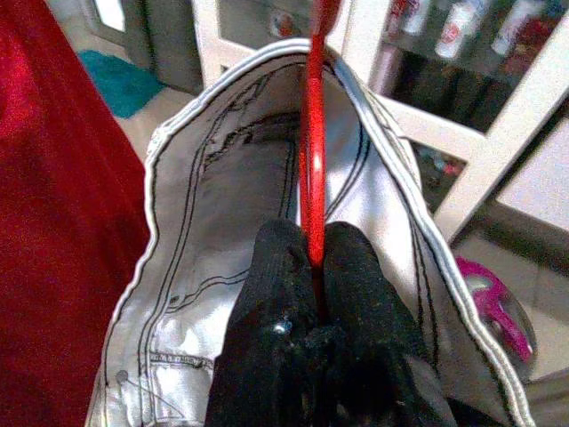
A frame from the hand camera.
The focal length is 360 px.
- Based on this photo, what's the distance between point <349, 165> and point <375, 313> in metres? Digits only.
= 0.061
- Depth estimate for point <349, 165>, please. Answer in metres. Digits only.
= 0.114
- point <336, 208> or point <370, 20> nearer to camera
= point <336, 208>
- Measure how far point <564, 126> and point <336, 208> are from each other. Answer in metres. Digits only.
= 0.654
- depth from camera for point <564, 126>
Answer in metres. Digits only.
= 0.585
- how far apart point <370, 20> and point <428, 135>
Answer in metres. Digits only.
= 0.243
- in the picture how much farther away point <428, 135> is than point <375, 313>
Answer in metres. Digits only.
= 0.646
